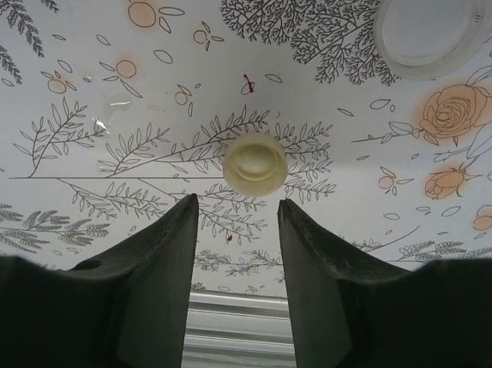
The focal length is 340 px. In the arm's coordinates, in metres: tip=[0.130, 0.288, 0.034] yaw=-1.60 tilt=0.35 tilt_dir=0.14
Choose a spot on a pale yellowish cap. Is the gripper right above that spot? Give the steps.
Pale yellowish cap: pixel (255, 163)
Going straight down, the gripper lands at: (240, 177)
Gap right in the image: about 0.007 m
Gap up in the image: about 0.007 m
Image right, in the arm's axes = (cos(yaw), sin(yaw)) = (cos(-1.60), sin(-1.60)) = (-0.029, -1.000)
Image up, in the arm's axes = (-sin(yaw), cos(yaw)) = (1.000, -0.029)
Move = gap right * image right + gap up * image up = 0.007 * (-0.029, -1.000) + 0.007 * (1.000, -0.029) = (0.007, -0.007) m
Target = tip + move = (0.130, 0.288) + (0.007, -0.007) = (0.137, 0.281) m
Length of the move = sqrt(0.007^2 + (-0.007)^2) = 0.010 m
Lined up (within 0.02 m)? 0.010 < 0.02, so yes
